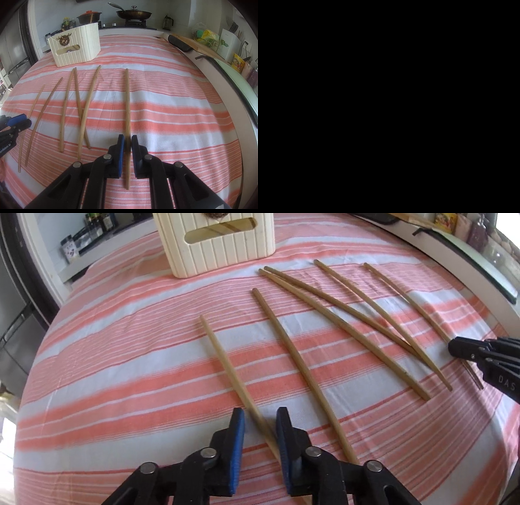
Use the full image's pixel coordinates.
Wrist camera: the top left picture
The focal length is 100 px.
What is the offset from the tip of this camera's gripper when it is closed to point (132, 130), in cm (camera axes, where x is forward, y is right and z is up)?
(0.5, 0.6, 0.9)

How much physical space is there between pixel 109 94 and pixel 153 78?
103 millimetres

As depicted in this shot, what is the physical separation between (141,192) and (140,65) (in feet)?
0.891

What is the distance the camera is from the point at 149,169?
68 mm

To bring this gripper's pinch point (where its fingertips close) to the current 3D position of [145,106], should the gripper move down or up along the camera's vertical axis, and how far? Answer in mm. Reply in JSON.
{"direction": "up", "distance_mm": 44}

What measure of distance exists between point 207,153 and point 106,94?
0.667ft

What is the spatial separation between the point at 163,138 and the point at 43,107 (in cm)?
24.0

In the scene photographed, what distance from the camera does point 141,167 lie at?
0.070 metres

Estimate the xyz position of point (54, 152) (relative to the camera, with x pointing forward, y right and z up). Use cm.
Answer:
(10.8, -11.0, -6.2)

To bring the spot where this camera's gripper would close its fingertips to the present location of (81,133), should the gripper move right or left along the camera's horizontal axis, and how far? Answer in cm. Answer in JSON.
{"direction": "left", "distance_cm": 6.5}

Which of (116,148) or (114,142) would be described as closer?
(116,148)

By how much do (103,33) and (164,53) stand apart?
47.8cm

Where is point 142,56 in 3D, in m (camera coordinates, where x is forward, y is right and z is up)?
(0.280, 0.048, 0.176)

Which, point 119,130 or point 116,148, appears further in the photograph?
point 119,130

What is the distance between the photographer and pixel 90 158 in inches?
4.36

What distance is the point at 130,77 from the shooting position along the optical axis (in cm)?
21.0

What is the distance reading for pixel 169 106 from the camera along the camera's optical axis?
0.526 ft

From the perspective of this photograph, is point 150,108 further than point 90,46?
No

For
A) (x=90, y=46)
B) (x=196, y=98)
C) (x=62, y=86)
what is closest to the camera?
(x=196, y=98)

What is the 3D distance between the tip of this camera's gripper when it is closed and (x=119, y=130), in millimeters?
16

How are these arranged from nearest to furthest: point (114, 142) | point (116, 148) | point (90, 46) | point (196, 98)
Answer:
1. point (116, 148)
2. point (114, 142)
3. point (196, 98)
4. point (90, 46)

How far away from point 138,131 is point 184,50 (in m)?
0.390

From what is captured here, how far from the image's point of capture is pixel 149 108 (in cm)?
15.6

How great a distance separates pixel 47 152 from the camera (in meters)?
0.106

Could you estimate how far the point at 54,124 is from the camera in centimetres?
13.7

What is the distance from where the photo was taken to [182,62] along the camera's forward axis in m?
0.281

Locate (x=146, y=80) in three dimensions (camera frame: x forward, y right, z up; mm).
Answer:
(205, 42, 67)
